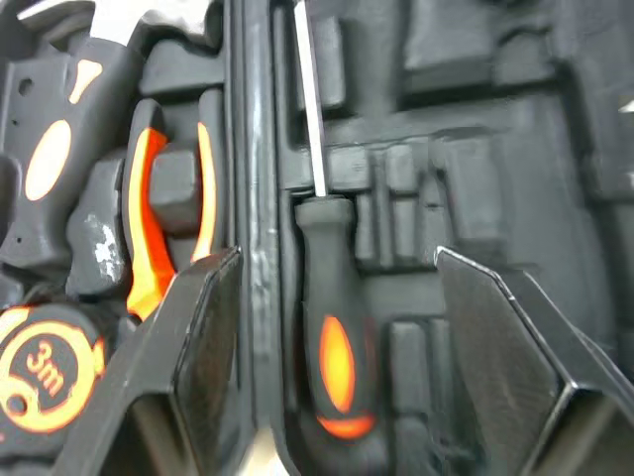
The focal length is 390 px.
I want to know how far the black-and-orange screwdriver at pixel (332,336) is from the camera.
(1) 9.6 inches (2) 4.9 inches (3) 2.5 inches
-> 2
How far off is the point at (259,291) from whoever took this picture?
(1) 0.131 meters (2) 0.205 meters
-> 1
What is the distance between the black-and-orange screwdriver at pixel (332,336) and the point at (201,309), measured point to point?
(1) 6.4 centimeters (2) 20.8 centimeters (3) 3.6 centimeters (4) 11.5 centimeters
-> 1
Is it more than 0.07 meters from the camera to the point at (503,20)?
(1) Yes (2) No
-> 1
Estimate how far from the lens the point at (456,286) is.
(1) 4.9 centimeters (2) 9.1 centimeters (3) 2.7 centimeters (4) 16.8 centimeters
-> 2
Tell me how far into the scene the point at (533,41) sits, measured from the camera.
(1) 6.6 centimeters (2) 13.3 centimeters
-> 2
